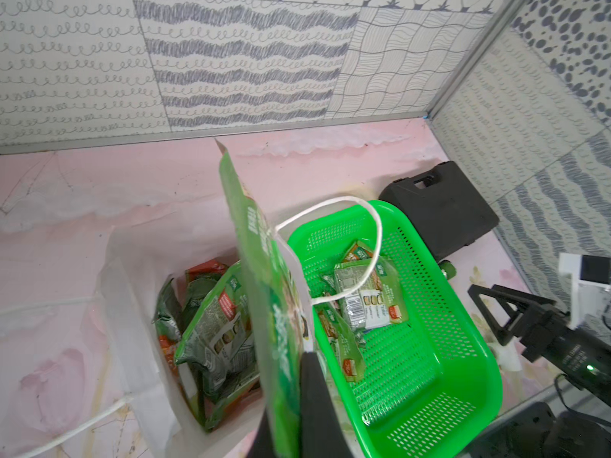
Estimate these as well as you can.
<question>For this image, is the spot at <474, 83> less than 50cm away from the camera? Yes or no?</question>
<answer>no</answer>
